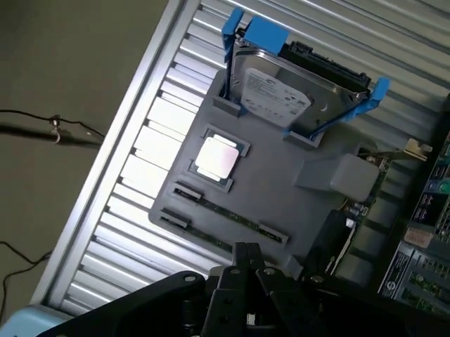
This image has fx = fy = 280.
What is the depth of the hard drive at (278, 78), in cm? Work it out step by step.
Actual span ≈ 9.6 cm
Edges: (234, 57), (345, 111)
Span in the image = √((345 − 234)² + (111 − 57)²) = 123 px
Depth = focal length × actual span / span in the image = 280 × 9.6 / 123 = 21.9 cm
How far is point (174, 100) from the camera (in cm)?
34.9
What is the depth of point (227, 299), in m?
0.086
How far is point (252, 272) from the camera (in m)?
0.115
